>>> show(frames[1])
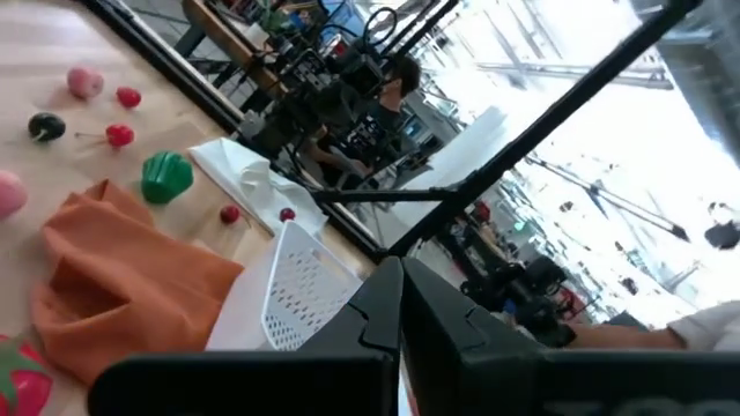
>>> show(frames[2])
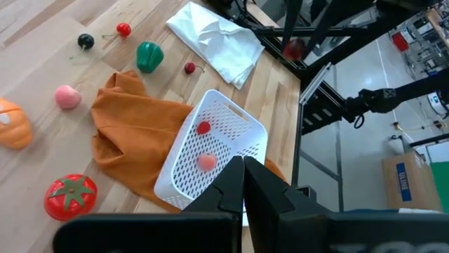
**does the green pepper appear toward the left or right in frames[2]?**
left

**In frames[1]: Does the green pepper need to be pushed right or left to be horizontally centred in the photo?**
right

